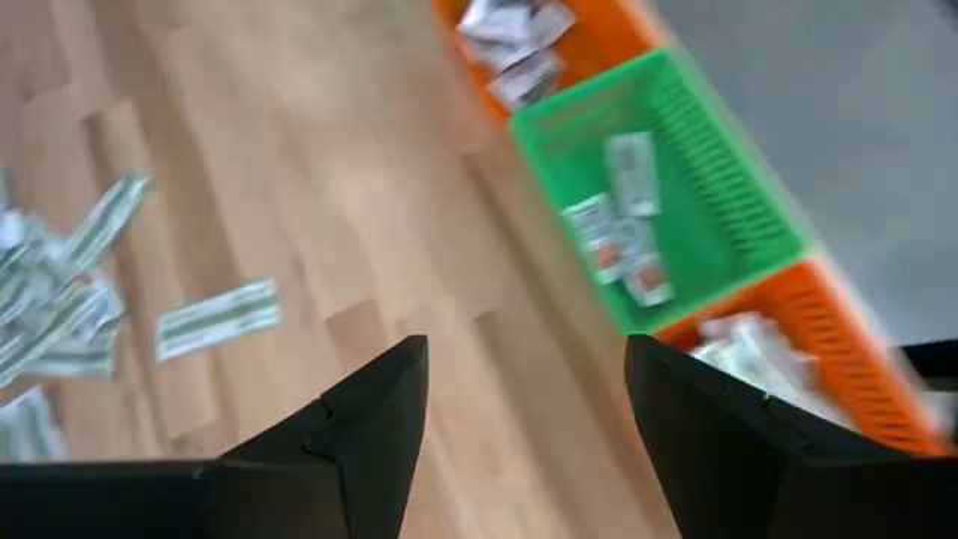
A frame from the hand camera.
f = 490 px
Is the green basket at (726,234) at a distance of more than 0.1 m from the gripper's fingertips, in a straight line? yes
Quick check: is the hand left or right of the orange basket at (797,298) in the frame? left
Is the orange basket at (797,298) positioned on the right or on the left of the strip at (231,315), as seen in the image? right
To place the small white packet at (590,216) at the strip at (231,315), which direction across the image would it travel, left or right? left
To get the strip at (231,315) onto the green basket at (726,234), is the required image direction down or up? up
